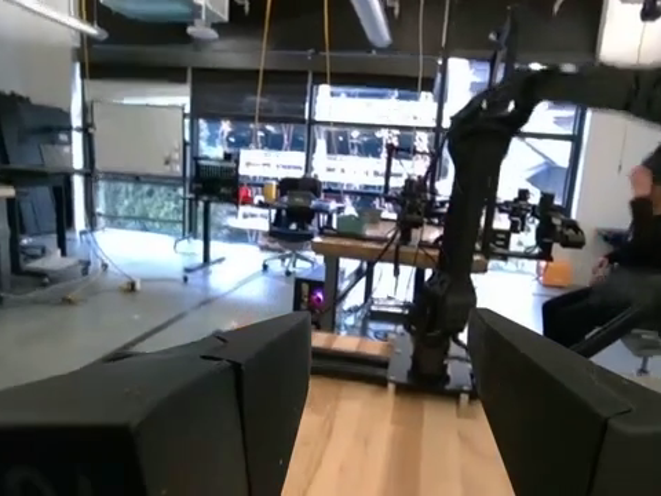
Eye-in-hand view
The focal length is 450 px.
### Is the surface at (596, 22) more than 21 feet from where the picture was taken? (Y/N)
N

### Would the surface at (75, 310) be more than 5 feet from the camera in this shot? (Y/N)
Y

### Do you think the surface at (200, 332) or the surface at (66, 284) is closer to the camera?
The surface at (200, 332)

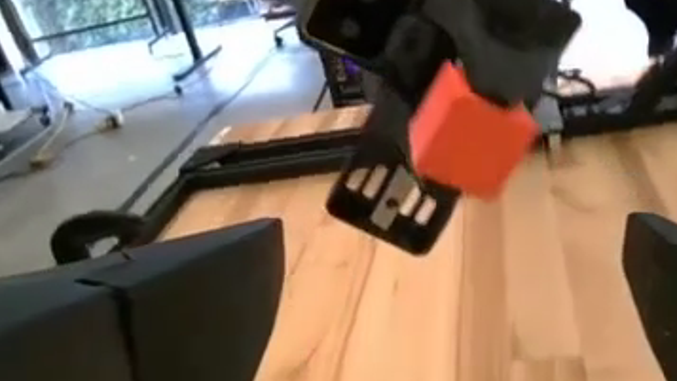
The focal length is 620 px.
### Is the surface at (298, 201) more than 1.2 feet from where the picture was taken? (Y/N)
Y

### Would the surface at (194, 114) be more than 7 feet from the camera in this shot? (Y/N)
Y

### Do you think the surface at (219, 148) or the surface at (198, 19) is closer to the camera?
The surface at (219, 148)

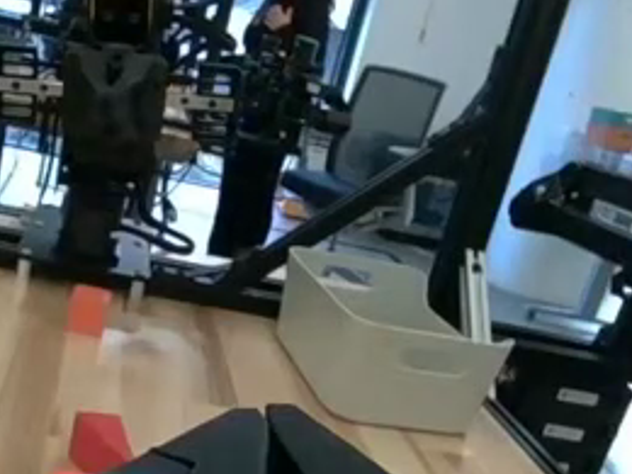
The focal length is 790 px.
### Is the surface at (565, 297) more than 20 feet from where the picture was taken? (Y/N)
N

### Would the surface at (122, 47) be more than 1 foot from the camera in this shot? (Y/N)
Y

### Do you think the surface at (322, 467) or the surface at (66, 288) is closer to the camera?
The surface at (322, 467)

